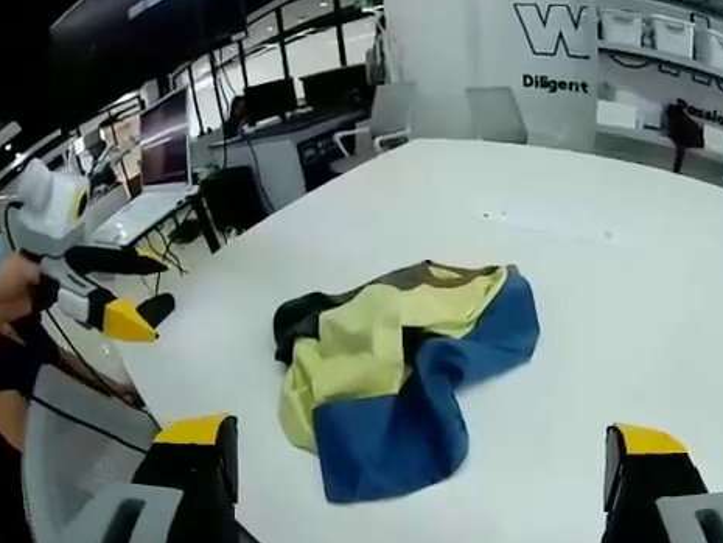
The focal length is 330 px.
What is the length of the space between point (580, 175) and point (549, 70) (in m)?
1.97

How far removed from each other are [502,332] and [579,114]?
8.284 ft

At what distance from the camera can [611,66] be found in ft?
4.99

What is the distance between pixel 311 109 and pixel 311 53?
1.14m

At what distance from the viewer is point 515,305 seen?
0.36 m

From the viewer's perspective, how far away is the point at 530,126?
2.20 m

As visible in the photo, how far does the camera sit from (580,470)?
0.19 metres

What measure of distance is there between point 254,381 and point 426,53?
2.64 metres

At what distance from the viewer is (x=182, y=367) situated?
15.43 inches

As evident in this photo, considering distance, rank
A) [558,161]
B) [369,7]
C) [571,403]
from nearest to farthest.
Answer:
[571,403], [558,161], [369,7]

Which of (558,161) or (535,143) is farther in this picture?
(535,143)

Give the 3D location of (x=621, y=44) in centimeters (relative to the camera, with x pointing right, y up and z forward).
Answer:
(139.8, 133.4, 107.5)

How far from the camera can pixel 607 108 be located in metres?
1.38

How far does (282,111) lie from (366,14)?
1.55 meters

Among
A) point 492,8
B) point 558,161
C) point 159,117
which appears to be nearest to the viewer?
point 159,117

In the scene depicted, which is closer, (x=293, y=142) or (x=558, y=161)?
(x=558, y=161)

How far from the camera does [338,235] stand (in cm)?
60.9

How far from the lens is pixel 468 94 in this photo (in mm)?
1726

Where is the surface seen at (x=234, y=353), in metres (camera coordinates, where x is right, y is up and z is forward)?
(-0.169, -0.105, 0.398)

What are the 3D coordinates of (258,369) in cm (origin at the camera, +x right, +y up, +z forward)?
(-12.5, -11.4, 36.6)

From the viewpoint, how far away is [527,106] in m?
2.14

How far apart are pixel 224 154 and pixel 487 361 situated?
8.646ft

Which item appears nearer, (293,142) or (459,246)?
(459,246)
